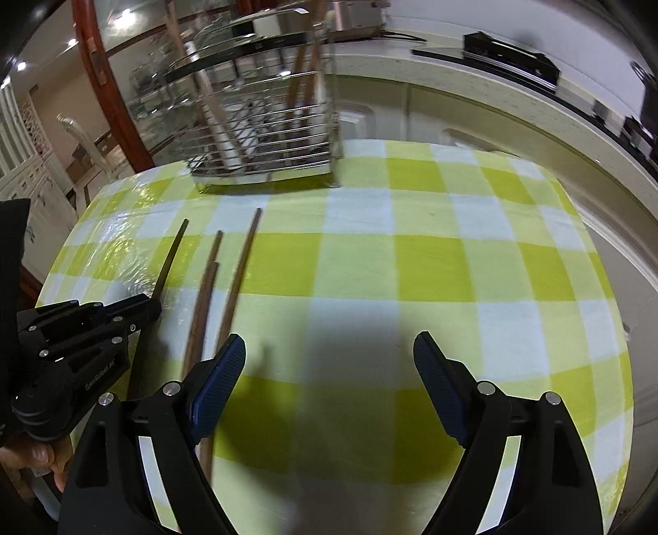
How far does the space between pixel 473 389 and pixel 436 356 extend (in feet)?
0.08

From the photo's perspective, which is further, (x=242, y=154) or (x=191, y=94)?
(x=242, y=154)

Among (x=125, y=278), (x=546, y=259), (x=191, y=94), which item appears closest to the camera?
(x=191, y=94)

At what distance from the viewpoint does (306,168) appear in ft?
0.67

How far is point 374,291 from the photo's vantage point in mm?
166

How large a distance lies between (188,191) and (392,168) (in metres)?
0.24

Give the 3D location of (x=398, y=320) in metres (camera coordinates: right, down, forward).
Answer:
(0.042, 0.030, 0.153)

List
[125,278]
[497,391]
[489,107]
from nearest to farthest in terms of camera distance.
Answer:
[497,391], [125,278], [489,107]

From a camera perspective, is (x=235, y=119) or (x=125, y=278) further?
(x=125, y=278)

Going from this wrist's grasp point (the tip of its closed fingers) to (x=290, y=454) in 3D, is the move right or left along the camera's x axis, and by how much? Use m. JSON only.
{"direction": "left", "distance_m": 0.023}

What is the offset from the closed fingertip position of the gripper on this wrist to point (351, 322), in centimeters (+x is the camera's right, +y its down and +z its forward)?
(1.1, -0.5, 2.7)

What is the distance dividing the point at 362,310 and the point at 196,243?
0.16 meters

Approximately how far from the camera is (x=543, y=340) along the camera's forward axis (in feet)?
0.42

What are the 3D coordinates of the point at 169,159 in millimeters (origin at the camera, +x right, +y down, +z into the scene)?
(-677, -471, 828)

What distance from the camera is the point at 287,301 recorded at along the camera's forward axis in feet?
0.55

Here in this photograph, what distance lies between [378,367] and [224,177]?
0.682ft

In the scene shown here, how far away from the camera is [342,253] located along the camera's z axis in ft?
0.61

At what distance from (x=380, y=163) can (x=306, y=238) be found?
0.406 ft

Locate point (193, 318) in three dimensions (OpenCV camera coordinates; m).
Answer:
(-0.100, 0.034, 0.164)

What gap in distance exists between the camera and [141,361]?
147 mm

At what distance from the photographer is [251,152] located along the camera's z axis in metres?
0.20

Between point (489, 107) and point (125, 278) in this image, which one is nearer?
point (125, 278)

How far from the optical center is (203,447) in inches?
4.46

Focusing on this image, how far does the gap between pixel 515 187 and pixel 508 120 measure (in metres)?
0.12

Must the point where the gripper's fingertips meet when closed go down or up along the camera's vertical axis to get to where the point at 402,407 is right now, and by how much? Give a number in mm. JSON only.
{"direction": "down", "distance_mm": 39}

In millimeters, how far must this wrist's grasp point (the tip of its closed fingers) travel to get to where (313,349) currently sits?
24

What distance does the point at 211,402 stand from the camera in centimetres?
7.4
